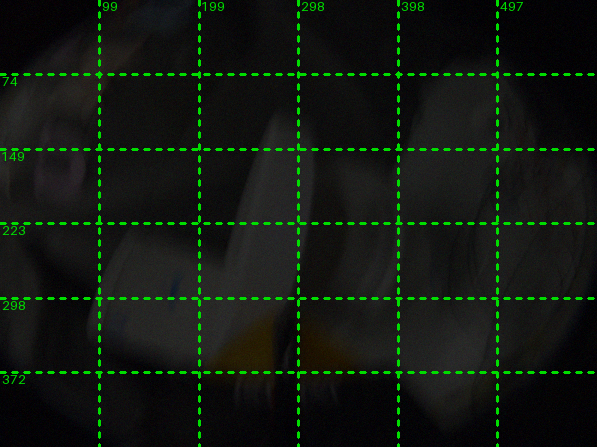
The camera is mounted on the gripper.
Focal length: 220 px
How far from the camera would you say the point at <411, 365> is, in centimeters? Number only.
32.6
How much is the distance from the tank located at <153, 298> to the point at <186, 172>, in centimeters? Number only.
43.2
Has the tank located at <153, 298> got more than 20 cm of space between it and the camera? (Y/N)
Y.
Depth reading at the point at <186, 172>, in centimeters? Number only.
58.7
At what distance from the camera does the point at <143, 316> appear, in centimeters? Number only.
31.6
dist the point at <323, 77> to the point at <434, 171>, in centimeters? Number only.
48.0
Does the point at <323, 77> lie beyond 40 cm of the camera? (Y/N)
Y.
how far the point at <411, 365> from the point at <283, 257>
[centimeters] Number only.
46.0
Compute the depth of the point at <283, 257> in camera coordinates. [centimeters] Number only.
12.9
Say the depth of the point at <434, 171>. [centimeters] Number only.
53.1
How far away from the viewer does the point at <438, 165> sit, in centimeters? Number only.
52.5
